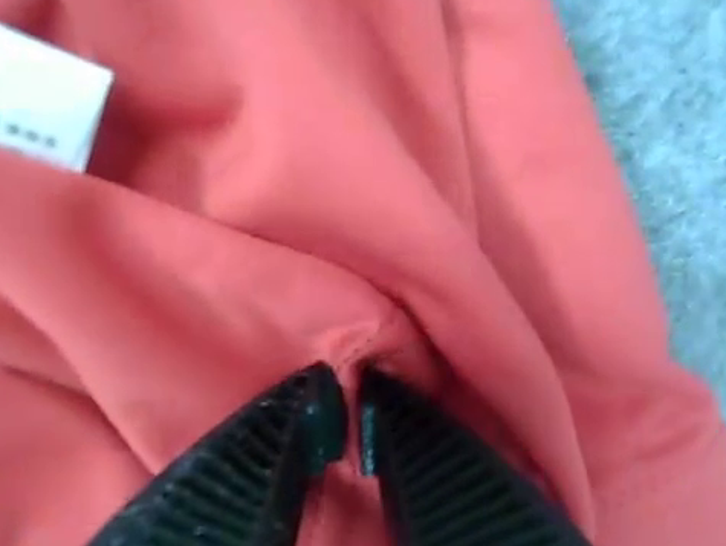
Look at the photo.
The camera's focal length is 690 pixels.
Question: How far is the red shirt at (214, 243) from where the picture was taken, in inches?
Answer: 4.8 in.

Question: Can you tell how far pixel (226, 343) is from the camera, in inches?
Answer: 5.1 in.

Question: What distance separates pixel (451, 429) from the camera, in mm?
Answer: 109 mm.

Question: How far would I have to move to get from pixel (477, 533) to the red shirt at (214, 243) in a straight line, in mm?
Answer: 65 mm.

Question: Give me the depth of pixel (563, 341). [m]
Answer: 0.121 m.

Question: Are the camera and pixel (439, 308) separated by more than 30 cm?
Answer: No.

